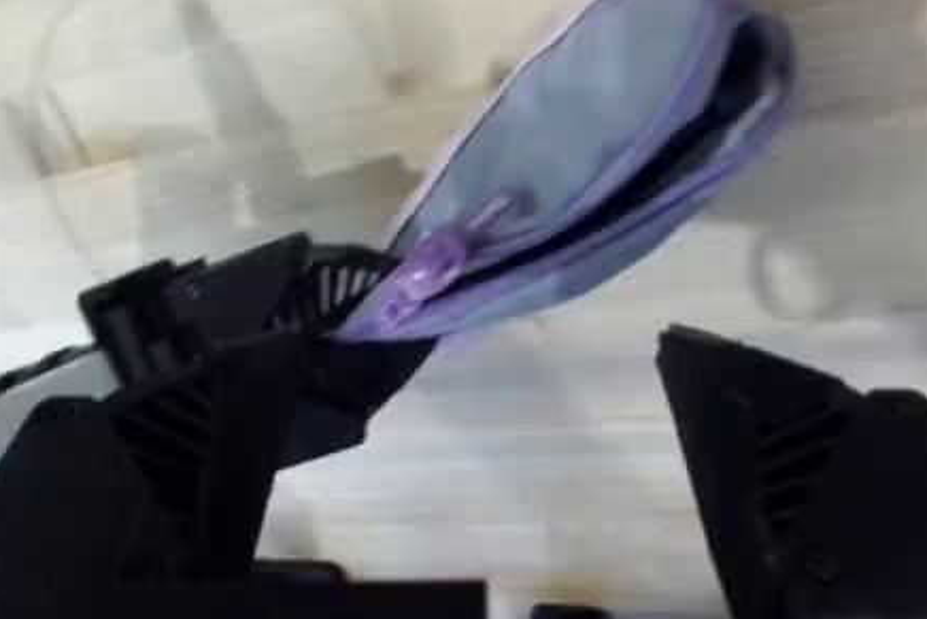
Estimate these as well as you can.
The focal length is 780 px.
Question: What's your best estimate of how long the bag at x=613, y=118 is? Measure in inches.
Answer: 6.5 in

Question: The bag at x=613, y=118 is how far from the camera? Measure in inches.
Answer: 9.8 in

